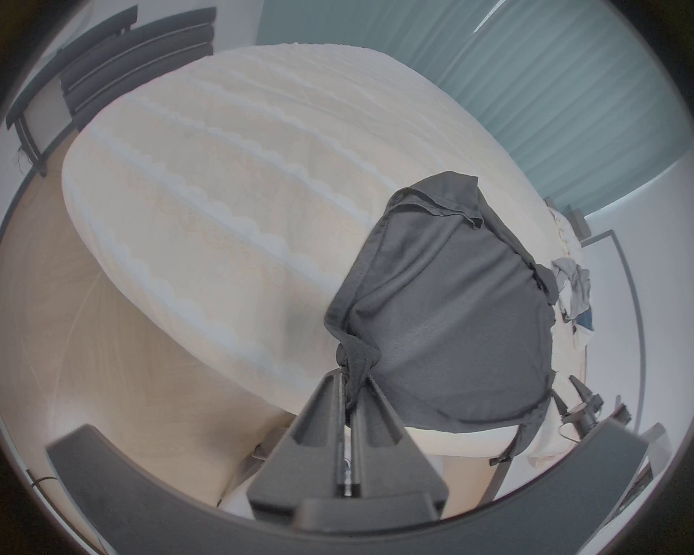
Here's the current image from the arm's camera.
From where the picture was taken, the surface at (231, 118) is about 15.6 centimeters away.
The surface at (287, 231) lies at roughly 14.7 centimeters from the camera.
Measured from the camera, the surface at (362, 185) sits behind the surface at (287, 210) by 3.8 centimeters.
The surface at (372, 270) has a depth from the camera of 16.3 centimeters.
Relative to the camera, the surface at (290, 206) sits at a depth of 15.3 centimeters.
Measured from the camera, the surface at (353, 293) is 15.1 centimeters away.
